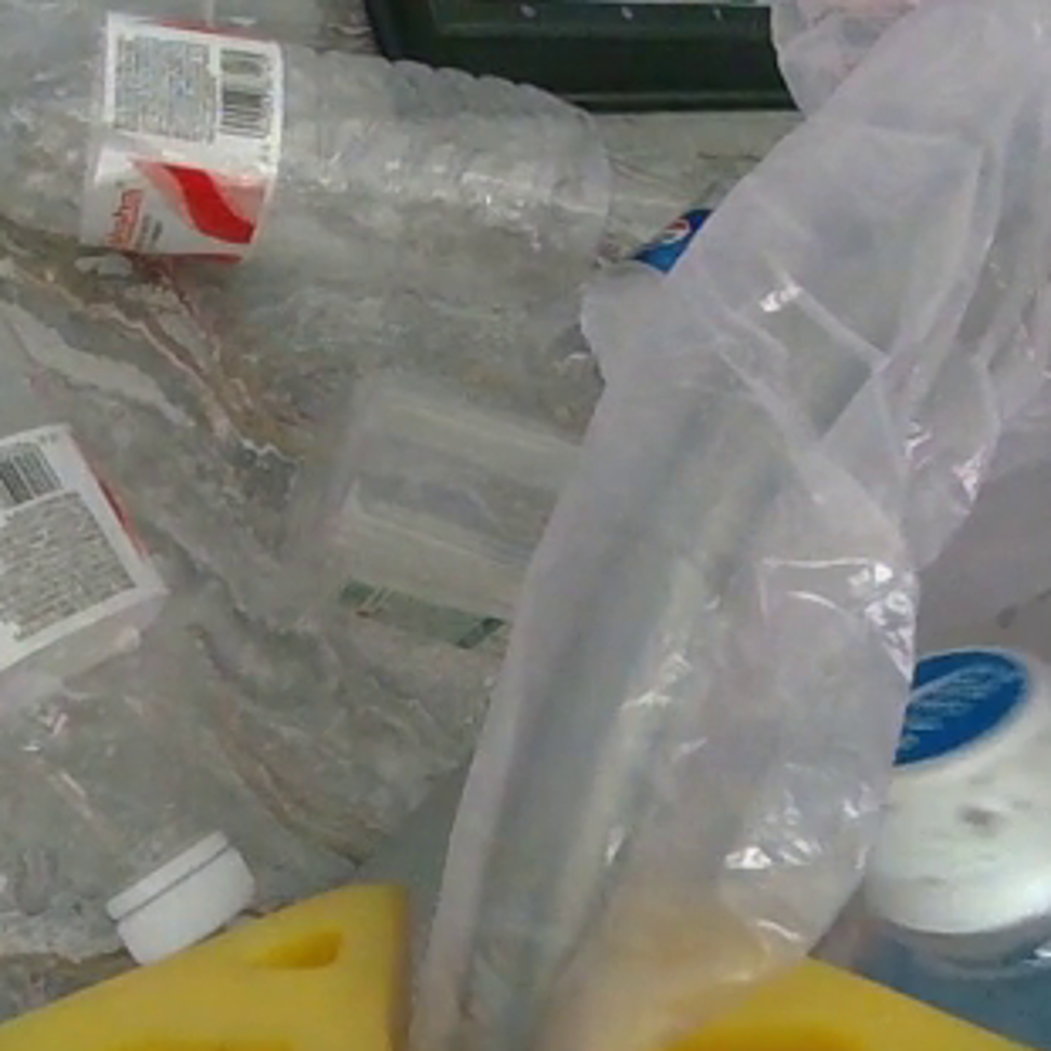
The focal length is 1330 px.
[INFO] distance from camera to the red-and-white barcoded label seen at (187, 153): 14.1in.
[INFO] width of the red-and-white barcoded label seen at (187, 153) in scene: 1.9in.
